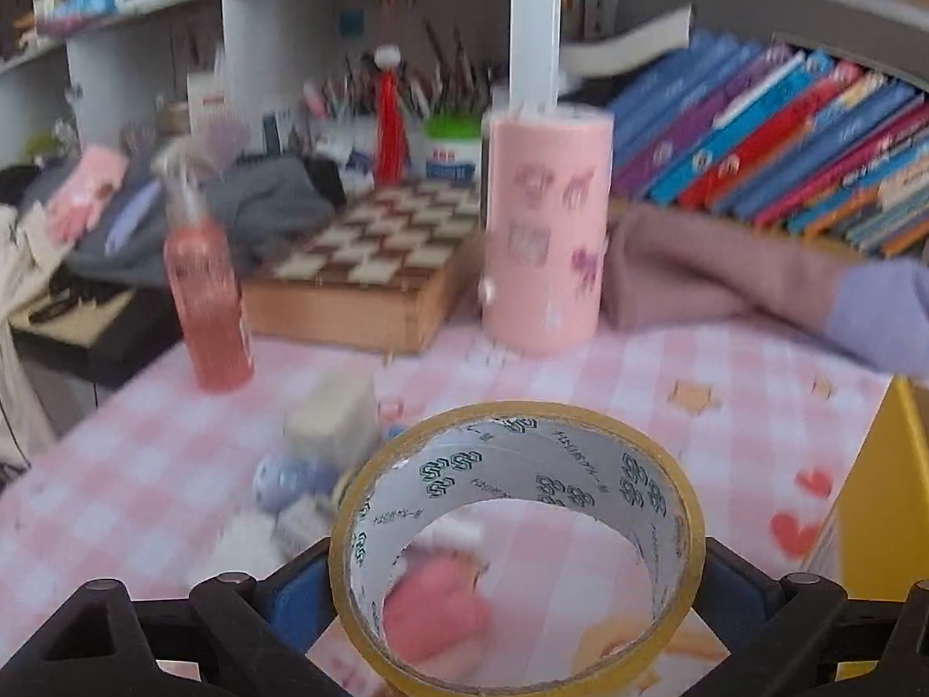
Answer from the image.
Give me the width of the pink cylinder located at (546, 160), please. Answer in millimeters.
I'd estimate 79 millimeters.
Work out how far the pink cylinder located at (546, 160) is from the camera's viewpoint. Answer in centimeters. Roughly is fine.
That's 34 centimeters.
